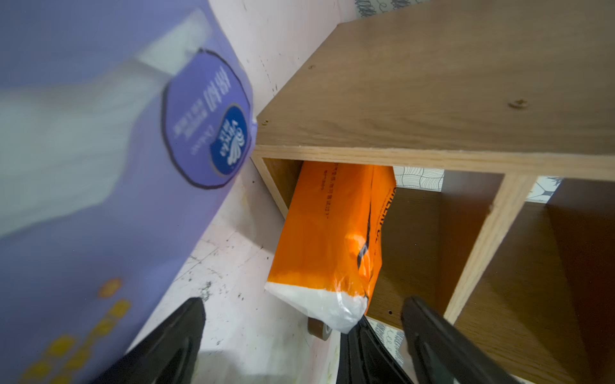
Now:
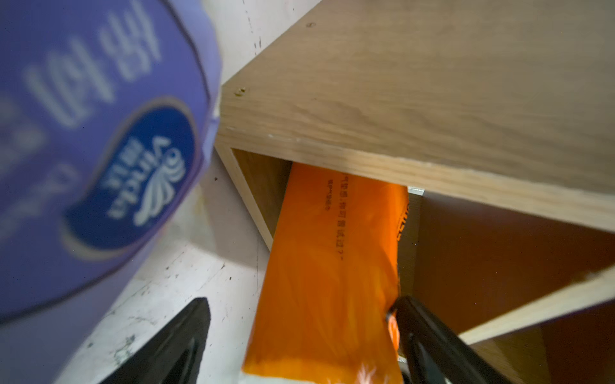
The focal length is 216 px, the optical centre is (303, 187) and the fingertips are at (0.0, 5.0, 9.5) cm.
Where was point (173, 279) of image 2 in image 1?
[231, 249]
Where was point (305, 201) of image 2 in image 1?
[308, 186]
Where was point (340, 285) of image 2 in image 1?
[324, 233]
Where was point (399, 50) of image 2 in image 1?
[369, 78]
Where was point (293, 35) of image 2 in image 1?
[299, 77]
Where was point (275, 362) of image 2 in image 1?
[284, 275]
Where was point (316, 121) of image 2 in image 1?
[311, 133]
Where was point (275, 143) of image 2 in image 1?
[288, 150]
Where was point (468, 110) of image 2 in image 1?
[401, 114]
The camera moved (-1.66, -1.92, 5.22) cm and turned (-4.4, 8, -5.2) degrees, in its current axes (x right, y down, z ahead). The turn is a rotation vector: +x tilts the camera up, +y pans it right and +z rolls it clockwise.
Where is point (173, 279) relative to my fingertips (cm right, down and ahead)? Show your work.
In image 1: (231, 249)
Lens distortion: small
Without the rotation = (231, 249) rotated by (4.4, -8, 5.2) degrees = (192, 226)
Parallax in y = 226 − 279 = -53 px
Pixels from centre = 226 − 187 = 39 px
Depth = (focal length × move down − pixels from centre × move ahead) / parallax = (216 × (-1.92) − 39 × 5.22) / (-53) = (-414.72 − 203.58) / (-53) = -618.3 / (-53) = 11.7 cm
Right of the camera ≈ -7.1 cm
Down from the camera ≈ 4.7 cm
From the fingertips = (right, down, depth) − fingertips = (-7.1, 4.7, 11.7) − (0.0, 5.0, 9.5) = (-7.1, -0.3, 2.2) cm
Between the fingers? no
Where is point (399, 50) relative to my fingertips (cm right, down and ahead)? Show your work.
In image 1: (369, 78)
Lens distortion: small
Without the rotation = (369, 78) rotated by (4.4, -8, 5.2) degrees = (349, 66)
Parallax in x = 349 − 399 = -50 px
Pixels from centre = 349 − 303 = 46 px
Depth = (focal length × move right − pixels from centre × move ahead) / parallax = (216 × (-1.66) − 46 × 5.22) / (-50) = (-358.56 − 240.12) / (-50) = -598.68 / (-50) = 12.0 cm
Right of the camera ≈ 5.3 cm
Down from the camera ≈ -7.2 cm
From the fingertips = (right, down, depth) − fingertips = (5.3, -7.2, 12.0) − (0.0, 5.0, 9.5) = (5.3, -12.2, 2.5) cm
Between the fingers? no
